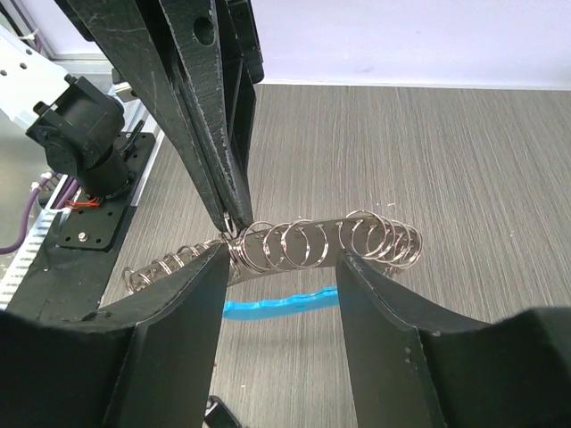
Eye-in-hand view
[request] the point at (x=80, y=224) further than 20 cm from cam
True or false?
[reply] true
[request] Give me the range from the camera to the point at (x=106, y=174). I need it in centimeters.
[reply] It's 42.5 cm away.
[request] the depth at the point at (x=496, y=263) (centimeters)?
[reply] Estimated at 39.6 cm.
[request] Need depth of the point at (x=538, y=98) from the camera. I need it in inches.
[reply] Its depth is about 21.6 in.
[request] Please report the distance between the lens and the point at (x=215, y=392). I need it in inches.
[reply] About 13.1 in.
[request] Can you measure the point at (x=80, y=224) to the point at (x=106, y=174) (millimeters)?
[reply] Estimated: 74 mm.
